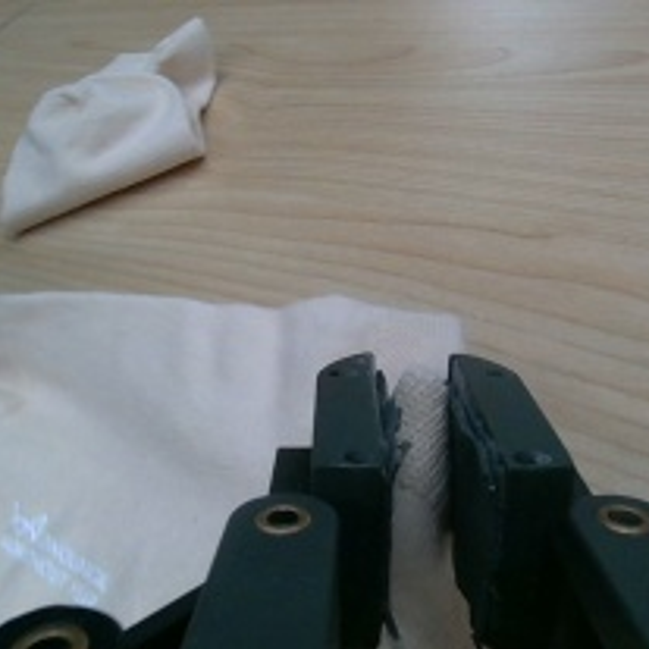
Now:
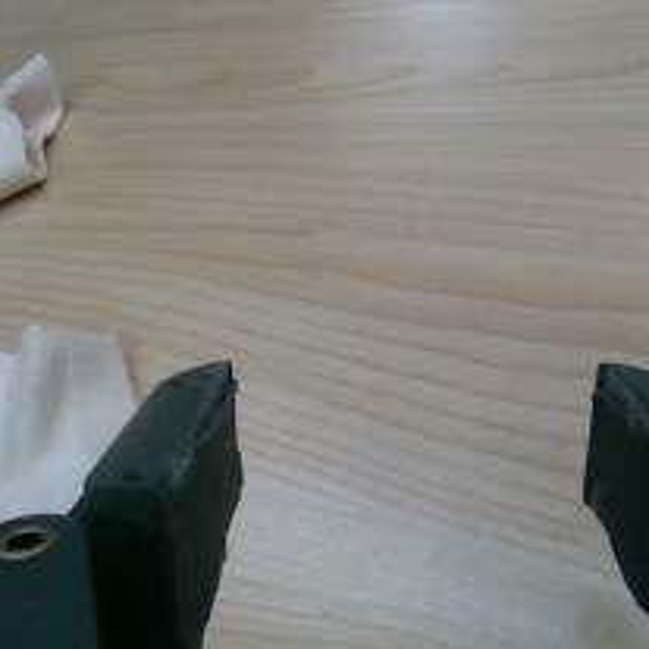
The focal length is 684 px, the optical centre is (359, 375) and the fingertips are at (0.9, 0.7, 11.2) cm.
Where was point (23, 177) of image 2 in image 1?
[186, 150]
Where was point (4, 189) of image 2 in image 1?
[163, 163]
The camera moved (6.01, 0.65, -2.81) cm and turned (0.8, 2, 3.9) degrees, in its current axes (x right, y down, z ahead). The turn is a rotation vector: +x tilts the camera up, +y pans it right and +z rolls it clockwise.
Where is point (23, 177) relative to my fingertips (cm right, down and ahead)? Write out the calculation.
In image 1: (186, 150)
Lens distortion: small
Corrected for the turn = (186, 150) rotated by (-0.8, -2, -3.9) degrees = (146, 172)
Shift in x = 146 - 23 = 123 px
Pixels from centre = 146 - 359 = -213 px
Depth = (focal length * move right - pixels from centre * move ahead) / shift = (684 * 6.01 - (-213) * (-2.81)) / 123 = (4110.84 - 598.53) / 123 = 3512.31 / 123 = 28.6 cm
Right of the camera = (x - centre x) * depth / focal length = (23 - 359) * 28.6 / 684 = -14.0 cm
Down from the camera = (y - centre y) * depth / focal length = (177 - 375) * 28.6 / 684 = -8.3 cm
Offset = (right, down, depth) - fingertips = (-14.0, -8.3, 28.6) - (0.9, 0.7, 11.2) = (-14.9, -9.0, 17.4) cm
Is that point where the fingertips would close? no
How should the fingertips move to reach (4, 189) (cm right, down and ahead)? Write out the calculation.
In image 1: (163, 163)
Lens distortion: small
Corrected for the turn = (163, 163) rotated by (-0.8, -2, -3.9) degrees = (124, 186)
Shift in x = 124 - 4 = 120 px
Pixels from centre = 124 - 359 = -235 px
Depth = (focal length * move right - pixels from centre * move ahead) / shift = (684 * 6.01 - (-235) * (-2.81)) / 120 = (4110.84 - 660.35) / 120 = 3450.49 / 120 = 28.8 cm
Right of the camera ≈ -15.1 cm
Down from the camera ≈ -7.9 cm
Offset = (right, down, depth) - fingertips = (-15.1, -7.9, 28.8) - (0.9, 0.7, 11.2) = (-16.0, -8.6, 17.6) cm
Is that point where the fingertips would close? no
